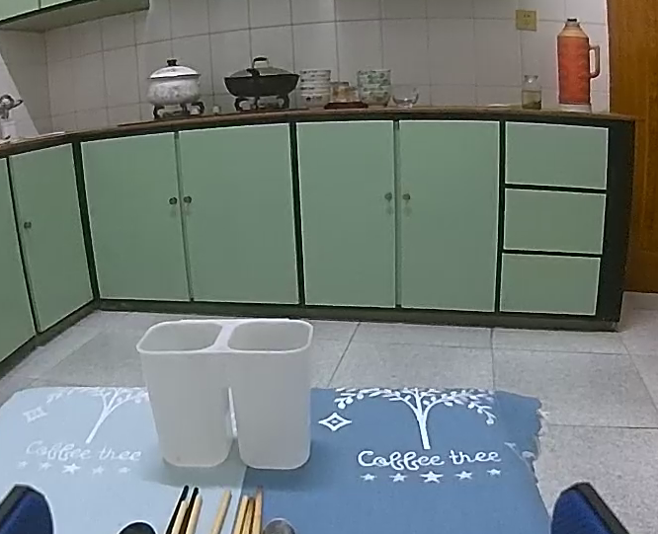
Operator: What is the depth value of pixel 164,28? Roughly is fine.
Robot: 264 centimeters.
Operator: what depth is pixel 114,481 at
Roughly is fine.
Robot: 51 centimeters.
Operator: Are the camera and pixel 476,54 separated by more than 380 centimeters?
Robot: No.
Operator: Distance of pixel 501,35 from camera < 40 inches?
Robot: No.
